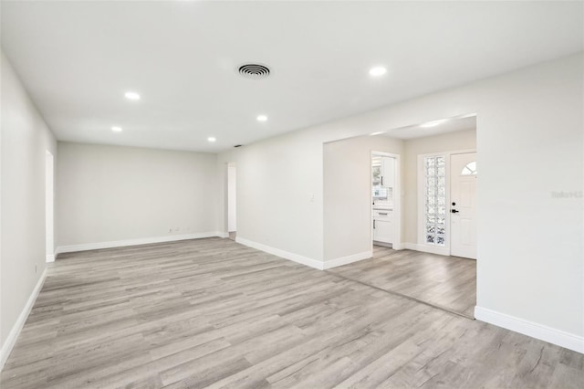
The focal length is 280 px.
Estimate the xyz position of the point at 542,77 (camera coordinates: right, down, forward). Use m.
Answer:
(2.29, -1.07, 2.55)

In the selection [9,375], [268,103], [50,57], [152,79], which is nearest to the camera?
[9,375]

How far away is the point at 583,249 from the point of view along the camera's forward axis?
235 centimetres

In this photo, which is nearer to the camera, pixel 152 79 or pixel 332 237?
pixel 152 79

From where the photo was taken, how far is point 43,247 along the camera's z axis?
4309 millimetres

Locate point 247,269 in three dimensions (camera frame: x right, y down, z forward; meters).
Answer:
(-0.77, 1.32, 4.88)

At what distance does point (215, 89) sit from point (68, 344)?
287cm

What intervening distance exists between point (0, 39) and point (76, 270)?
157 inches

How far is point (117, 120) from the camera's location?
4508 millimetres

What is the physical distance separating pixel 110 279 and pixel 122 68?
328 centimetres

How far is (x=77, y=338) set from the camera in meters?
2.62

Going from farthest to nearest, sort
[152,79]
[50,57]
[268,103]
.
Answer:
[268,103], [152,79], [50,57]

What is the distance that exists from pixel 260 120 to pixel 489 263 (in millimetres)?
3613

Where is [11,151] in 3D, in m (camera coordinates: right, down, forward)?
(-2.54, -0.39, 2.53)

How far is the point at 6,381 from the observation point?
201cm

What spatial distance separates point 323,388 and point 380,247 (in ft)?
17.0

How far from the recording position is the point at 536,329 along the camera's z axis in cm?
258

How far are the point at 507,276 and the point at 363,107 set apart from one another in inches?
101

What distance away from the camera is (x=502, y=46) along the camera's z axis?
2258mm

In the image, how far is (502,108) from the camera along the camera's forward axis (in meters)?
2.78

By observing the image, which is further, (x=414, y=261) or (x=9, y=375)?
(x=414, y=261)

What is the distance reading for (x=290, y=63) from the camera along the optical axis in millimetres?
2555

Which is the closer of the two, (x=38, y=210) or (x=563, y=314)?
(x=563, y=314)
